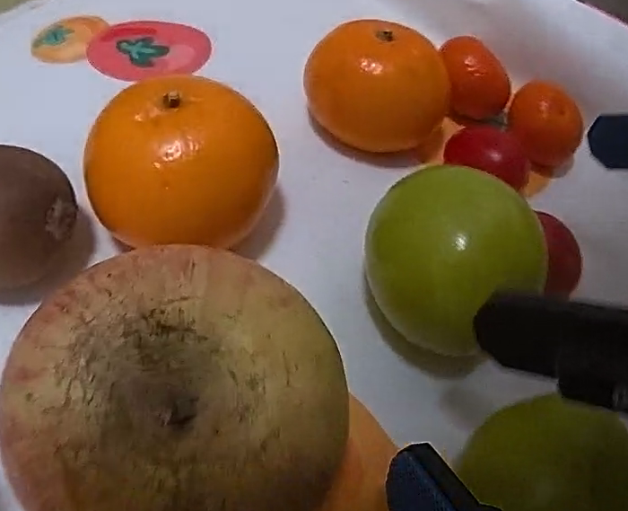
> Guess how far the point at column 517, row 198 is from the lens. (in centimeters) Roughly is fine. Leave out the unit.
15
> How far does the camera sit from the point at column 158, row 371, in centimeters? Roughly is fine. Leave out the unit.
9
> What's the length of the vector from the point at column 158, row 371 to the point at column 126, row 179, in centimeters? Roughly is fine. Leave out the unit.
7
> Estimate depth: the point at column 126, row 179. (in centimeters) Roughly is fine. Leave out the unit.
14
